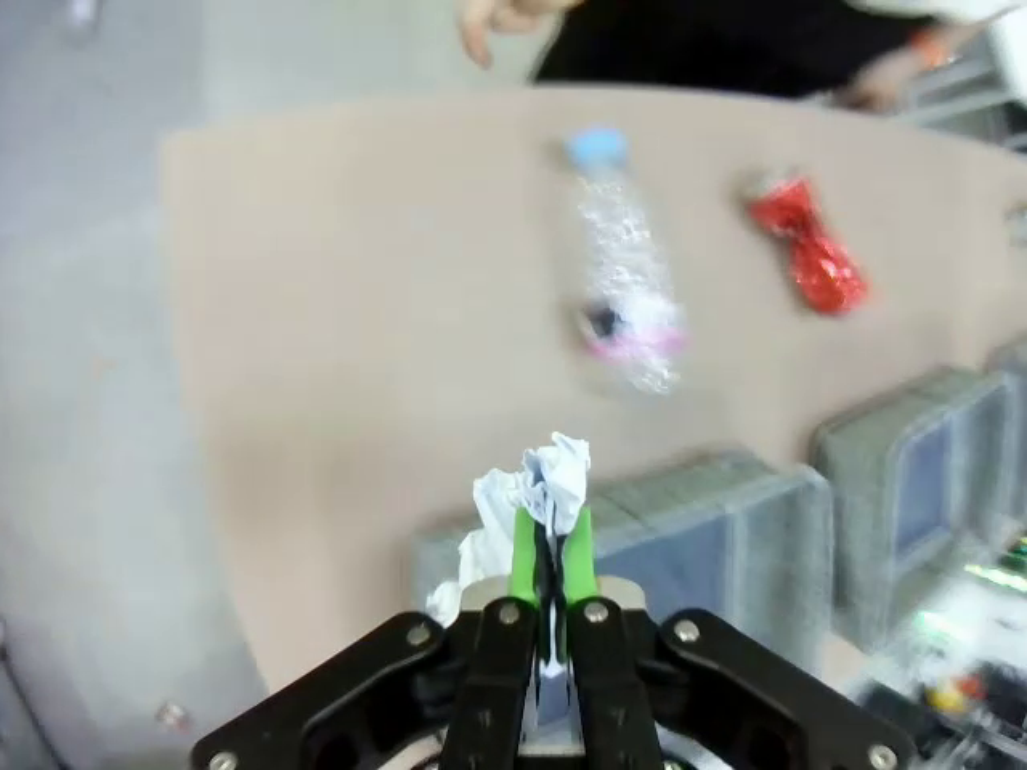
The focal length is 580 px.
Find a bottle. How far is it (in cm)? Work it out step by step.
Pixel: (633, 320)
Endpoints: (572, 139), (656, 392)
Apparent span = √((656 − 572)² + (392 − 139)²) = 267 px
Physical span ≈ 16.5 cm
Distance = focal length × physical span ÷ apparent span = 580 × 16.5 ÷ 267 = 35.8 cm
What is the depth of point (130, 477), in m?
1.026
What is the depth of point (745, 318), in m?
0.423
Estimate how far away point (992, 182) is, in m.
0.554
